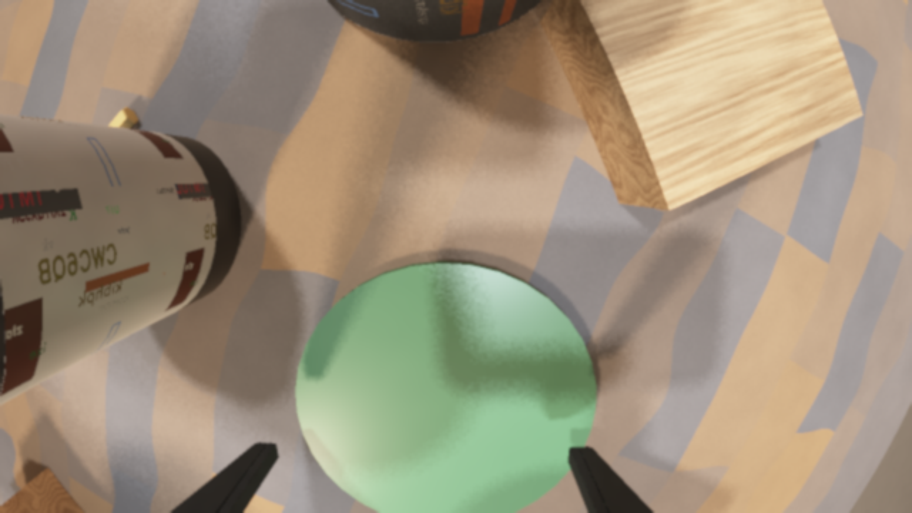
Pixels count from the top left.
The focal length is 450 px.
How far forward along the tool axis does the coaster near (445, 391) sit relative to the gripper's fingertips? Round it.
2 cm.
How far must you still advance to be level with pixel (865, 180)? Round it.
2 cm.
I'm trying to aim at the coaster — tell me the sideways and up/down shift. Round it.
Right 1 cm, up 1 cm.
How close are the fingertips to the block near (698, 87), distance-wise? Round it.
11 cm.
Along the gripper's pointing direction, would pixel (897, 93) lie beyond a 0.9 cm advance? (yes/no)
Yes.
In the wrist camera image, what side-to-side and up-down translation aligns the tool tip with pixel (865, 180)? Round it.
Right 16 cm, up 8 cm.
